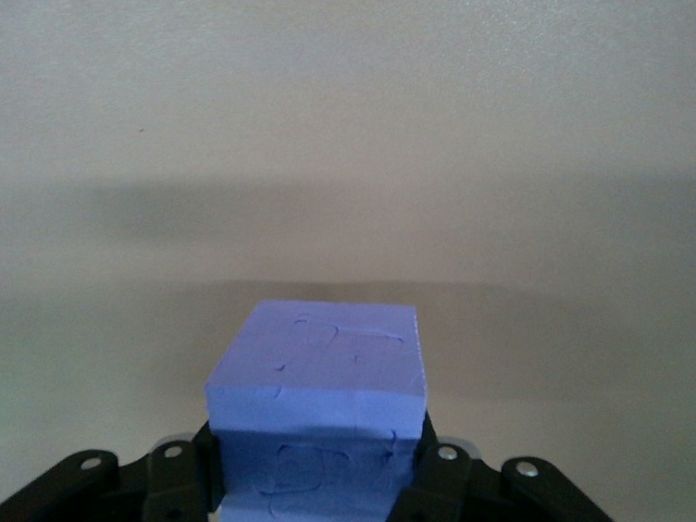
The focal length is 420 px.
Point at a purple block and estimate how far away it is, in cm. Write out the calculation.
Position in the image: (315, 392)
Edge pixels: (209, 412), (424, 410)
Span in the image = √((424 - 209)² + (412 - 410)²) = 215 px
Real span ≈ 6.1 cm
Depth = focal length · real span / span in the image = 420 · 6.1 / 215 = 11.9 cm
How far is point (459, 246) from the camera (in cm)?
20.9
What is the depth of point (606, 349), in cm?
22.6
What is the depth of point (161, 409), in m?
0.27
